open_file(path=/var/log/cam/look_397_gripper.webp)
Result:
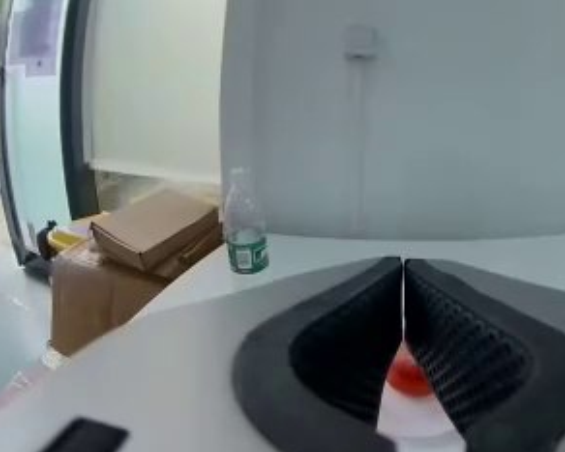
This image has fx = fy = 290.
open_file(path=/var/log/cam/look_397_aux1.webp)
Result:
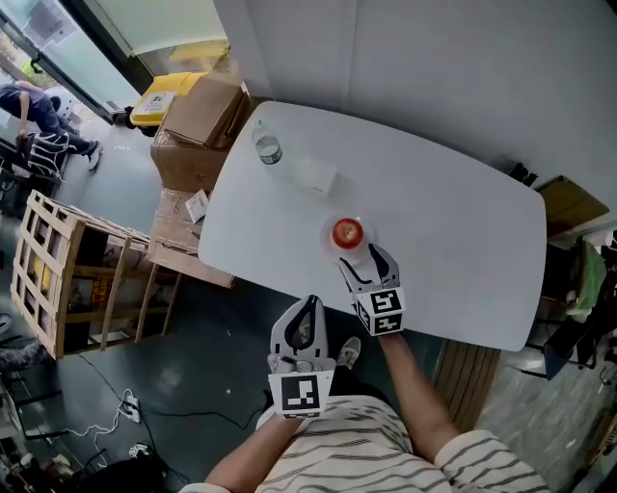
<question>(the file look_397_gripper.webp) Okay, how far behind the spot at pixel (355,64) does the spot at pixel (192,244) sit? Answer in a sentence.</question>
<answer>Depth-wise, the spot at pixel (192,244) exceeds the spot at pixel (355,64) by 4.5 inches.</answer>
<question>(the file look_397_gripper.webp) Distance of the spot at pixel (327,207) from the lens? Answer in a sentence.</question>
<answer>The depth of the spot at pixel (327,207) is 31.1 inches.</answer>
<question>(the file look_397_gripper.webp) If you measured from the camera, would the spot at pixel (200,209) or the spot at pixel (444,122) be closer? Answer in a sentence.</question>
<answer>Comparing the spot at pixel (200,209) with the spot at pixel (444,122), the nearer to the camera is the spot at pixel (444,122).</answer>
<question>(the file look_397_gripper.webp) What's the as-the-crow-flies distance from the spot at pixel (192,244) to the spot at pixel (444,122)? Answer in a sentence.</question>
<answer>From the spot at pixel (192,244) to the spot at pixel (444,122) it is 26.7 inches.</answer>
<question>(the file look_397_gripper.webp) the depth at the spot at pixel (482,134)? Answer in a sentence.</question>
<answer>The camera is separated from the spot at pixel (482,134) by 23.8 inches.</answer>
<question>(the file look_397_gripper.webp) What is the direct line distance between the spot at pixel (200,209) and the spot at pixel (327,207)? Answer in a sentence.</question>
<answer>The vector from the spot at pixel (200,209) to the spot at pixel (327,207) has a length of 12.8 inches.</answer>
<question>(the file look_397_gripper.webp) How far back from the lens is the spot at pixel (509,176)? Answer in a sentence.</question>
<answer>The distance from the camera to the spot at pixel (509,176) comes out to 24.7 inches.</answer>
